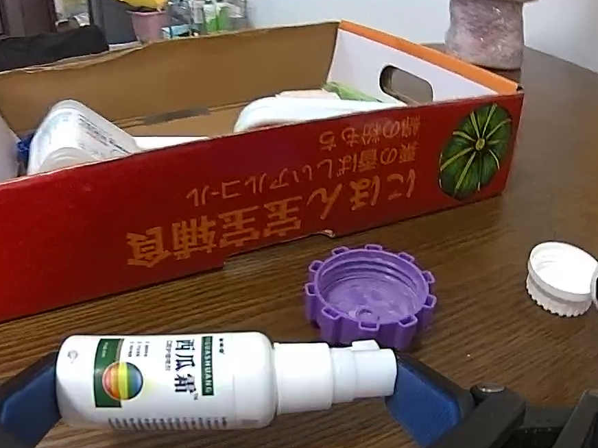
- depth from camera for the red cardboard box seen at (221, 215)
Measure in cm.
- 23.4 centimetres
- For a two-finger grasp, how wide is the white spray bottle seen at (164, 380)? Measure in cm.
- 2.7 centimetres
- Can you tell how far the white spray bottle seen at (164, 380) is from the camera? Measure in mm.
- 129 millimetres
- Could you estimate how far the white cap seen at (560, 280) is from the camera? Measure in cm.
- 20.7 centimetres
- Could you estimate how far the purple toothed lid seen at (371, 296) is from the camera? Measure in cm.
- 20.5 centimetres
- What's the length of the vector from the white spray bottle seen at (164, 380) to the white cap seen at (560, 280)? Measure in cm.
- 19.0 centimetres
